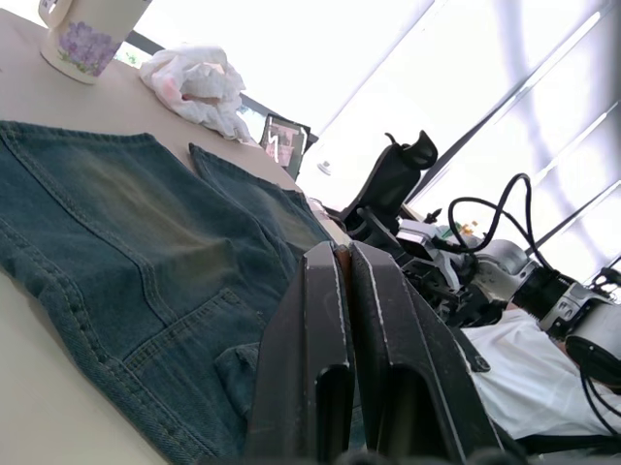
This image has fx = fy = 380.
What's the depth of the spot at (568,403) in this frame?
103.7 centimetres from the camera.
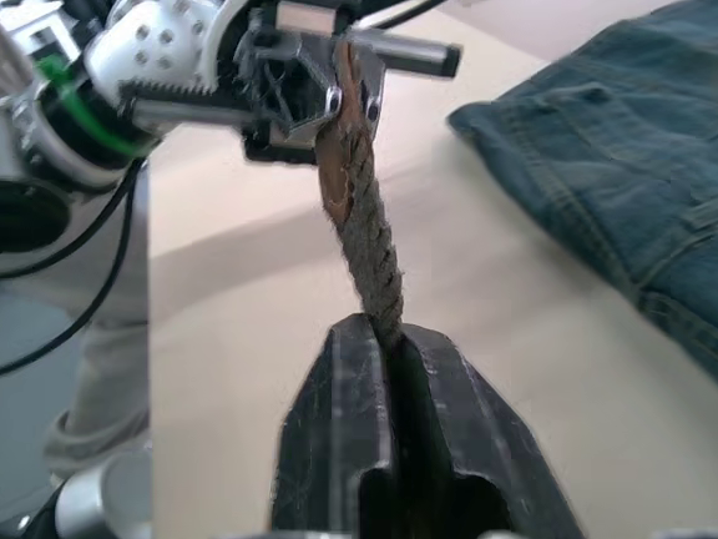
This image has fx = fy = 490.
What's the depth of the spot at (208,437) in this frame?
25.7 centimetres from the camera.
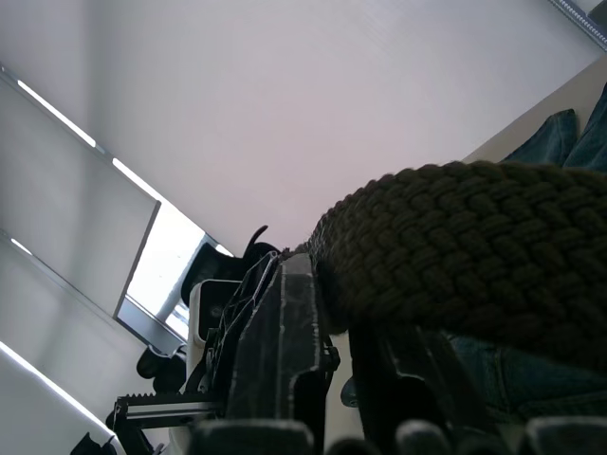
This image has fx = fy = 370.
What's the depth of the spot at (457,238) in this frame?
6.2 centimetres from the camera.
